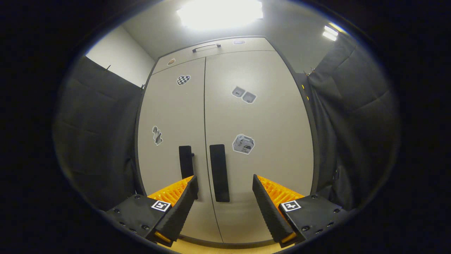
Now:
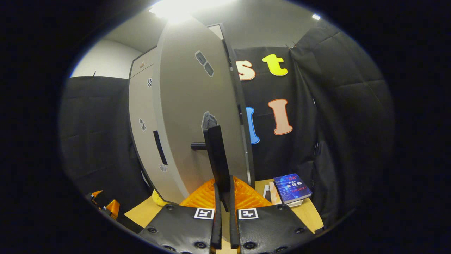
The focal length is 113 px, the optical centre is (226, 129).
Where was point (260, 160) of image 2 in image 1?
hidden
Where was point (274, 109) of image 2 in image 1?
hidden
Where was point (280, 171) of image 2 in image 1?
hidden
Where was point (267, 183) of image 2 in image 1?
hidden
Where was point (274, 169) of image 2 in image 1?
hidden
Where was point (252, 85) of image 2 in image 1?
hidden
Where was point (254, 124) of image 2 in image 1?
hidden
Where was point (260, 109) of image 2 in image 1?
hidden
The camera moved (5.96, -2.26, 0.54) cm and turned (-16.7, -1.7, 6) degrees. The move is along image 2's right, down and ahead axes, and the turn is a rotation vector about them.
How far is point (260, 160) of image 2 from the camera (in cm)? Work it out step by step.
Same point in image 1: hidden, so can't triangulate
Estimated depth ≈ 85.6 cm
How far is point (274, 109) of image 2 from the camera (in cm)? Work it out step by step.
Same point in image 1: hidden, so can't triangulate
Estimated depth ≈ 81.3 cm
